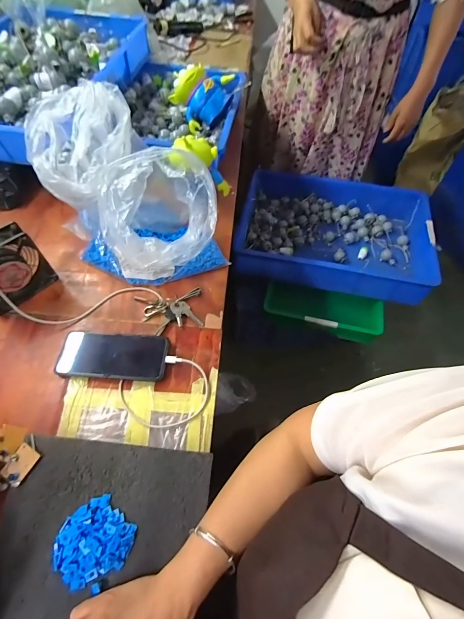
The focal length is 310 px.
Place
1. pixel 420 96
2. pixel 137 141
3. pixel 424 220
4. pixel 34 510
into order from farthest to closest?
pixel 424 220 → pixel 420 96 → pixel 137 141 → pixel 34 510

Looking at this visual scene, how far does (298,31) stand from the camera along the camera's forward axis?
0.82m

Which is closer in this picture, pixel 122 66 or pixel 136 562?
pixel 136 562

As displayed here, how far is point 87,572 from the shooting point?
1.124ft

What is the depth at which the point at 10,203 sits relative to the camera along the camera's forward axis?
0.68 m

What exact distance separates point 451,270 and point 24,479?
1839 mm

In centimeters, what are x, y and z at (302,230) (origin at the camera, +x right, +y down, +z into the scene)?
(25.3, -28.3, 110.9)

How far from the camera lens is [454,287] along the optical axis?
1530 millimetres

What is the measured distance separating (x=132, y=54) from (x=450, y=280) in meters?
1.62

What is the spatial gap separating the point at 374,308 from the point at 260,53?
4.959 ft

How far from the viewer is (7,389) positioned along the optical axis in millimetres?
472

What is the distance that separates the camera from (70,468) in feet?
1.29

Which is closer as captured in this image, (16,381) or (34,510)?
(34,510)

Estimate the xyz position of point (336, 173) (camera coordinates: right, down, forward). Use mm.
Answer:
(387, -502, 1147)

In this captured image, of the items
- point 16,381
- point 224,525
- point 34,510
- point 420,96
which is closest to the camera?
point 224,525

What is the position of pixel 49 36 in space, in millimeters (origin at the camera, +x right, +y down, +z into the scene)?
(-444, -663, 762)

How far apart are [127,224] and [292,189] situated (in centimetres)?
85.8

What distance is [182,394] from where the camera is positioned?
0.47m

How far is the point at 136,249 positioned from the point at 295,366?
2.993ft

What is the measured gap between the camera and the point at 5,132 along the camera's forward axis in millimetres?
611

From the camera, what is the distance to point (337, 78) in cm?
91.8

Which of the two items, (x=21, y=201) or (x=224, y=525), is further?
(x=21, y=201)

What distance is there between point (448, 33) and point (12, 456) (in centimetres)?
135.0
